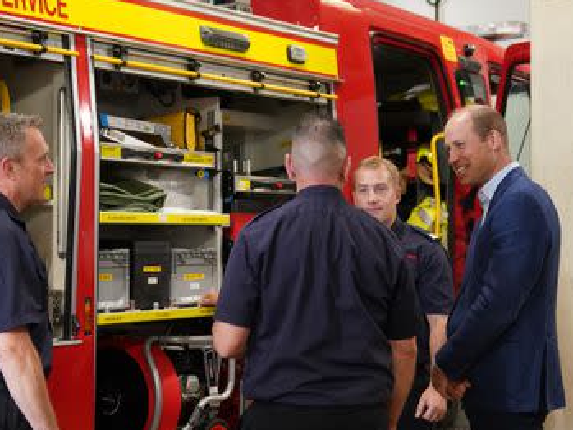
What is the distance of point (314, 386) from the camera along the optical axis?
3.22 meters

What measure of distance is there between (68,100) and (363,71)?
232cm

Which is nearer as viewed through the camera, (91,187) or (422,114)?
(91,187)

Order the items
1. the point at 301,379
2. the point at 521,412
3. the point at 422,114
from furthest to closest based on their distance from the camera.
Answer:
the point at 422,114 → the point at 521,412 → the point at 301,379

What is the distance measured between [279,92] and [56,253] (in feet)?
5.85

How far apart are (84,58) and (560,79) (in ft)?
7.45

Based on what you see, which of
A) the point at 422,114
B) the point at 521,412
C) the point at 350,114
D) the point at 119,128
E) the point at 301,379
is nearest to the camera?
the point at 301,379

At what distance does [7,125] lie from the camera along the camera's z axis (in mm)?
3599

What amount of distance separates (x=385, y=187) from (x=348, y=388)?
189cm

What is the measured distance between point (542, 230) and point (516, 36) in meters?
5.82

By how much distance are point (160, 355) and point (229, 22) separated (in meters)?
1.69

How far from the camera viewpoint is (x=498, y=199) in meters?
4.11

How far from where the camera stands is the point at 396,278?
3.46 meters

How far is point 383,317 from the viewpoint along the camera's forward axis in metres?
3.42

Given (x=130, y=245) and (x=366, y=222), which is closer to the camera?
(x=366, y=222)

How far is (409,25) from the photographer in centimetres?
695

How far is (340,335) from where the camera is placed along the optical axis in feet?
10.7

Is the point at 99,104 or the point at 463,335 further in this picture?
the point at 99,104

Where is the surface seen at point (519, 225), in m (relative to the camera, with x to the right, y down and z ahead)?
(0.86, 0.04, 3.99)

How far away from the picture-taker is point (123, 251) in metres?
4.90

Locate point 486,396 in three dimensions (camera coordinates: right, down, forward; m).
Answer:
(0.75, 0.68, 4.07)

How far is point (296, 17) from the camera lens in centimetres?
618

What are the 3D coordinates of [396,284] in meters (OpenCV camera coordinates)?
(0.35, 0.22, 3.47)
